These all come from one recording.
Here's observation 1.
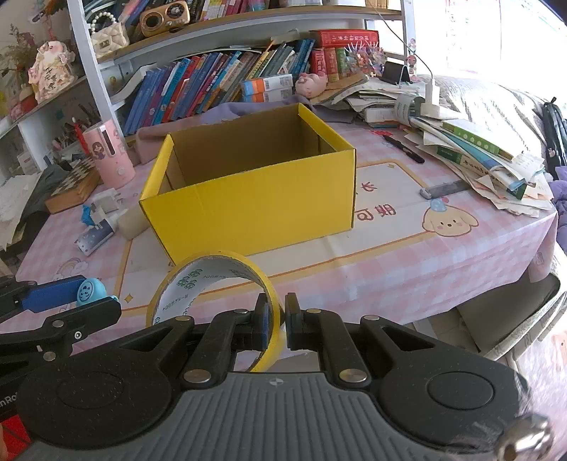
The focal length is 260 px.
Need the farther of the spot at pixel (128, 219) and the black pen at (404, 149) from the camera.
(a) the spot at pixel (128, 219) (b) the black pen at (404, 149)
b
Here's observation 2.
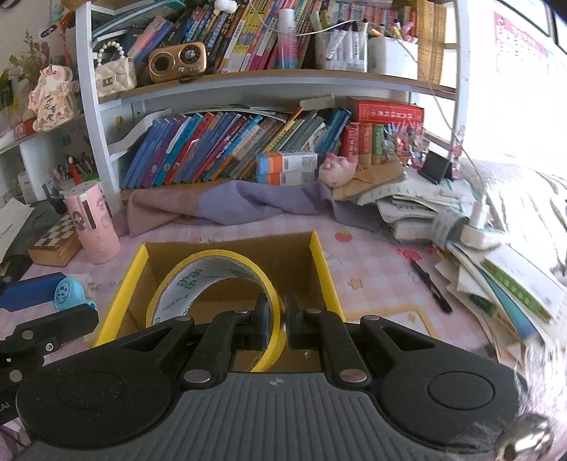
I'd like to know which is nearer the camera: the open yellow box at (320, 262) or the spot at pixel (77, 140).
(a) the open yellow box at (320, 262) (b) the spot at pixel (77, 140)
a
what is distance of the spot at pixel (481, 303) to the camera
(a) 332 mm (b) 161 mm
a
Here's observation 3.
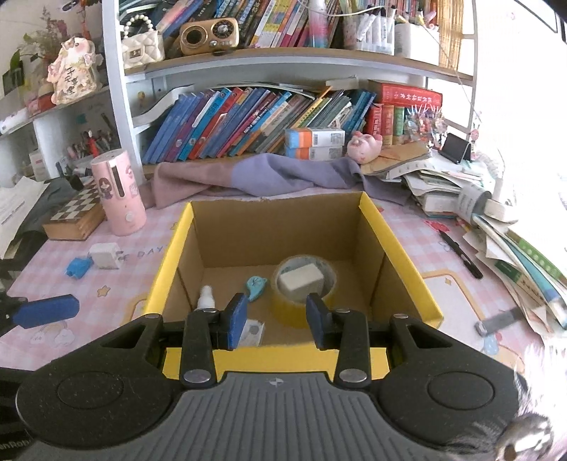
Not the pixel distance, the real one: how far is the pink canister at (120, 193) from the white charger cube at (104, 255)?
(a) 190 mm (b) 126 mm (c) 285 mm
b
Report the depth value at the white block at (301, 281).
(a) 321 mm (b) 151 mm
a
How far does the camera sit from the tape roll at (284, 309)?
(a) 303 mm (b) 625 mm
a
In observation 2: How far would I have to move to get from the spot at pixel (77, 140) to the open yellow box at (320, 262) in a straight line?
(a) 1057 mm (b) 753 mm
a
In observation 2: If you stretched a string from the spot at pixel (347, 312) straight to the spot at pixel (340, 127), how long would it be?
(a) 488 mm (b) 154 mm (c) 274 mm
a
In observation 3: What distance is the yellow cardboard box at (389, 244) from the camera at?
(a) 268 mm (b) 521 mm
a
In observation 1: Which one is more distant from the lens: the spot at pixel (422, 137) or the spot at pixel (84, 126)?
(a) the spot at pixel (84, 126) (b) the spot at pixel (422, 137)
a
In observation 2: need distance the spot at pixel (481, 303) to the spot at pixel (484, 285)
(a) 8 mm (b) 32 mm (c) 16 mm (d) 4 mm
b
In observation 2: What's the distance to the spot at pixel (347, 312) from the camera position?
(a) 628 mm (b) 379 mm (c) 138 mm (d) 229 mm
b
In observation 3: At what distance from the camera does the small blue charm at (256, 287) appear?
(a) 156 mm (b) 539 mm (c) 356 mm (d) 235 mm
c
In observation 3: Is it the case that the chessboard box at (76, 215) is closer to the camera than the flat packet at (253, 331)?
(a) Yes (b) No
b
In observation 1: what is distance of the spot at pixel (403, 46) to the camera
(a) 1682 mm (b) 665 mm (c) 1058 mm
b
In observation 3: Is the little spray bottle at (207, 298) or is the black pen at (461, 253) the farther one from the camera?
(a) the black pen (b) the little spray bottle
a
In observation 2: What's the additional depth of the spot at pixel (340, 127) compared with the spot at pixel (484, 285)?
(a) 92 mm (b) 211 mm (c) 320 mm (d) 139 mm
c
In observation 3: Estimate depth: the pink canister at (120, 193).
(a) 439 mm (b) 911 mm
a
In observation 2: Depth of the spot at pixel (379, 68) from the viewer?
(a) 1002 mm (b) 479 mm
b
